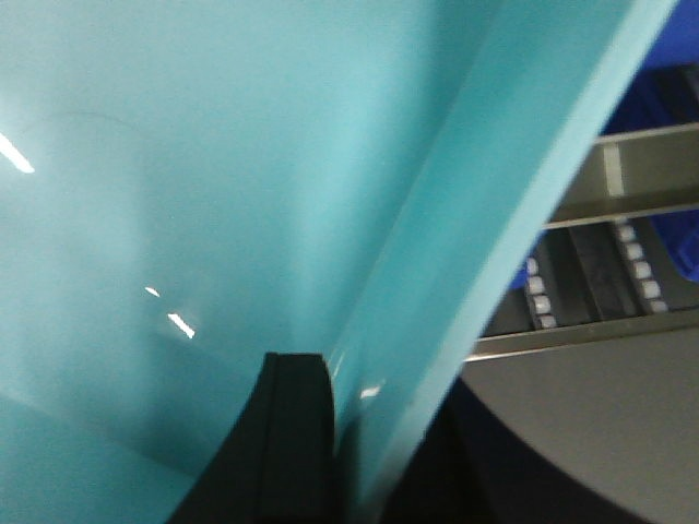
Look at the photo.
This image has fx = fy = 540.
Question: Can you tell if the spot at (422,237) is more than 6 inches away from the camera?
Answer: No.

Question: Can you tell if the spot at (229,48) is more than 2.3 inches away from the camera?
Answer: Yes.

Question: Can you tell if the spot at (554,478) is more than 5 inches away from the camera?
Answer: No.

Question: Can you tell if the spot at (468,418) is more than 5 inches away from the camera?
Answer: No.

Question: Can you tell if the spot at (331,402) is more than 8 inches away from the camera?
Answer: No.

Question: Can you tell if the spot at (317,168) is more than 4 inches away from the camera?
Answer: Yes.

